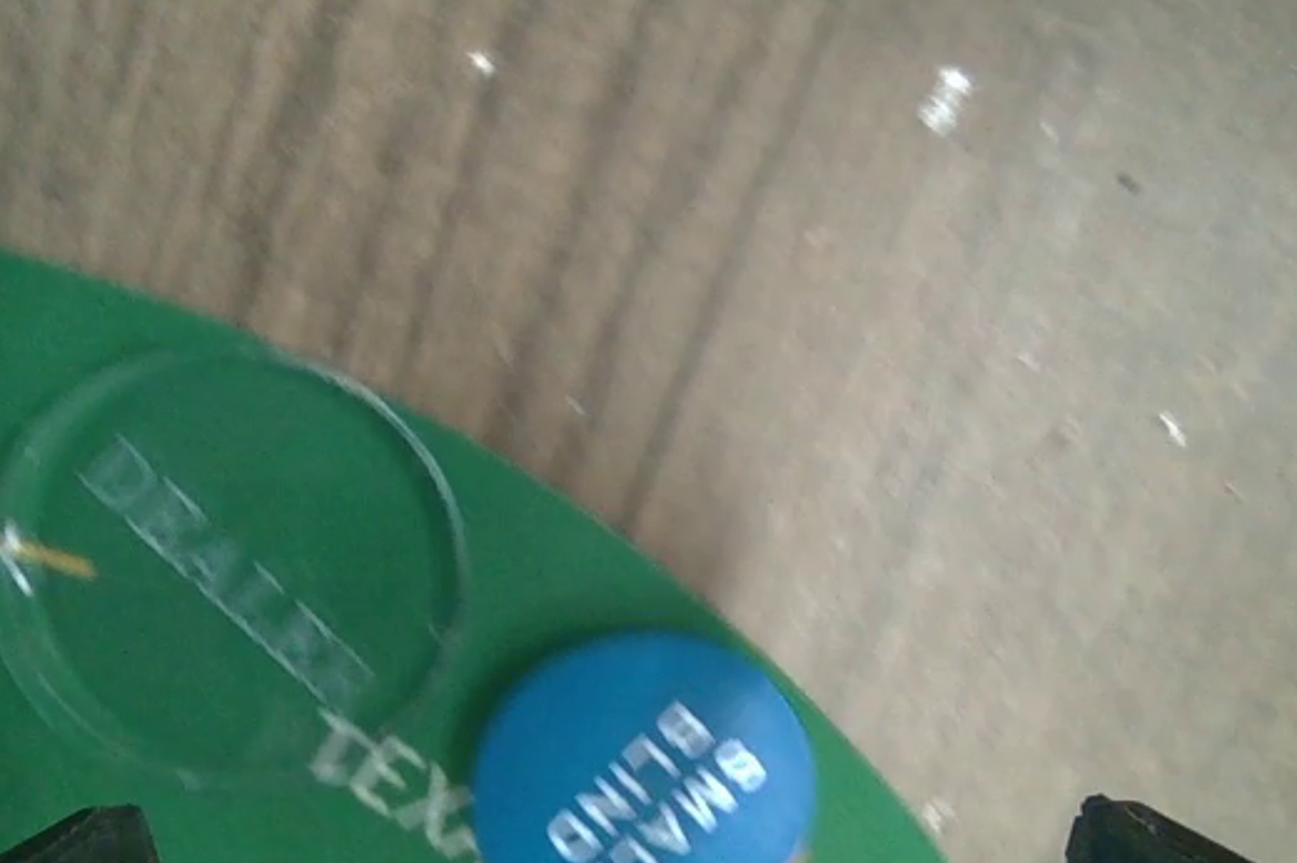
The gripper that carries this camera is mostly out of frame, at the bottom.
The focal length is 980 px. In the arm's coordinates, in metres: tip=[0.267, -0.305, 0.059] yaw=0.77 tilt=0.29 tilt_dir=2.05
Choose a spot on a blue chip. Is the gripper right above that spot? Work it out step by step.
Blue chip: pixel (642, 771)
Where the gripper would land: (586, 707)
Offset right in the image ≈ 0.008 m
Offset up in the image ≈ -0.009 m
Image right, in the arm's axes = (cos(yaw), sin(yaw)) = (cos(0.77), sin(0.77)) = (0.718, 0.696)
Image up, in the arm's axes = (-sin(yaw), cos(yaw)) = (-0.696, 0.718)
Move = offset right × image right + offset up × image up = 0.008 × (0.718, 0.696) + (-0.009) × (-0.696, 0.718) = (0.012, -0.001) m
New position = tip + move = (0.267, -0.305) + (0.012, -0.001) = (0.279, -0.306) m
Length of the move = √(0.012² + (-0.001)²) = 0.012 m
Lined up (within 0.02 m)? 0.012 < 0.02, so yes
